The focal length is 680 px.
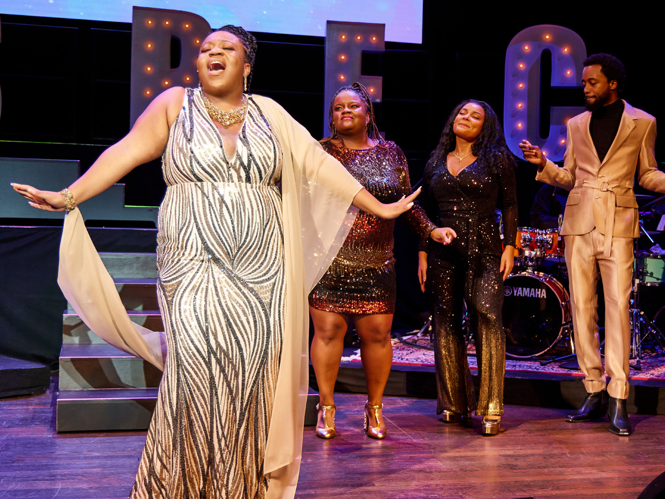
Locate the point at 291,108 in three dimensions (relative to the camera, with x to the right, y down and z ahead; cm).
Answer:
(-45, -157, 756)

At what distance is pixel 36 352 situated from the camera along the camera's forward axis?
5553mm

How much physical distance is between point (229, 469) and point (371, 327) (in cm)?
156

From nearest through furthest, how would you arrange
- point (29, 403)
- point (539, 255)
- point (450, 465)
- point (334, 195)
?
point (334, 195) < point (450, 465) < point (29, 403) < point (539, 255)

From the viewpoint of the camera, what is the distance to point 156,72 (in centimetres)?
636

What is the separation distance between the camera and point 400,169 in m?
3.74

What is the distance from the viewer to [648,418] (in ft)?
13.8

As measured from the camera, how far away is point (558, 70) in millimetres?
6767

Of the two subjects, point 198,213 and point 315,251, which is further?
point 315,251

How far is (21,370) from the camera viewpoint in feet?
15.1

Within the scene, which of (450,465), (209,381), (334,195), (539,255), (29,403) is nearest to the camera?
(209,381)

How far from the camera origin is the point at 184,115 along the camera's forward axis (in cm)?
232

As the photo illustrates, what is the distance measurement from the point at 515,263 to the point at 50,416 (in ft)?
13.3

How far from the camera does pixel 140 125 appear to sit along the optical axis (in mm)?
2318

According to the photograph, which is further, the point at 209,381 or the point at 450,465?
the point at 450,465

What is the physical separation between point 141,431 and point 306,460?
1.08 meters

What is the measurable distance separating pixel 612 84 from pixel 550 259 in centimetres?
238

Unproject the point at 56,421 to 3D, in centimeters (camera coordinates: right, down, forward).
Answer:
(-153, 95, 386)

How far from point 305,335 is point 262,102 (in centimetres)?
86

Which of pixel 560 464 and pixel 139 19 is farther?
pixel 139 19

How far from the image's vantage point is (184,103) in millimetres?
2359

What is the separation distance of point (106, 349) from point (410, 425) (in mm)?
1945

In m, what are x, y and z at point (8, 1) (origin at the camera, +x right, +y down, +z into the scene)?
(-3.16, -2.42, 6.81)
